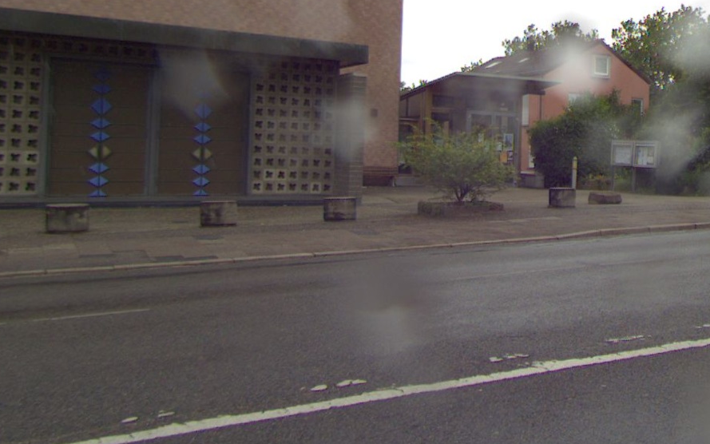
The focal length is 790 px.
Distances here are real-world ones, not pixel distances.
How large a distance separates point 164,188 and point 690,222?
1237cm

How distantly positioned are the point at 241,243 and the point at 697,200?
1071 cm

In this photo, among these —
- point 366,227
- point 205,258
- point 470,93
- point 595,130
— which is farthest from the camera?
point 470,93

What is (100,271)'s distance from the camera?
33.2ft

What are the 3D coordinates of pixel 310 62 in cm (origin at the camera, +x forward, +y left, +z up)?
(2096, 113, 401)

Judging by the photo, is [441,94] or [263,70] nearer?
[263,70]

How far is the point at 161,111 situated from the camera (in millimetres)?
19955

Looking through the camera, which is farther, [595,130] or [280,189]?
[595,130]

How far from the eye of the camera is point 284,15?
24.3m

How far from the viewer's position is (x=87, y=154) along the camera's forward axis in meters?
19.5

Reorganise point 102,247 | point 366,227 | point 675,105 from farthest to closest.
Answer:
point 675,105 > point 366,227 > point 102,247

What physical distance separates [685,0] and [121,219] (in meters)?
69.3

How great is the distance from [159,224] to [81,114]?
682 cm

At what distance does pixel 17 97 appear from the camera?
1875cm

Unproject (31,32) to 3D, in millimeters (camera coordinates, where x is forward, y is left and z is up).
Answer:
(18718, 6933, 4064)

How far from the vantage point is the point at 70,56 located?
62.8 feet

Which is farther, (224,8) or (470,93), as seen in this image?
(470,93)

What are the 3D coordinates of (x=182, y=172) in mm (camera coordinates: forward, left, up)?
(20222, 4040, 1207)

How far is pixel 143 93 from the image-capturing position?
19741mm

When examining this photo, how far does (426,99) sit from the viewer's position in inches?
1144

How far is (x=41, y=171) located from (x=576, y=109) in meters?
17.9

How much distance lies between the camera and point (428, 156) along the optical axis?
15769 millimetres

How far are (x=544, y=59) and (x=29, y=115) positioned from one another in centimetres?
3747
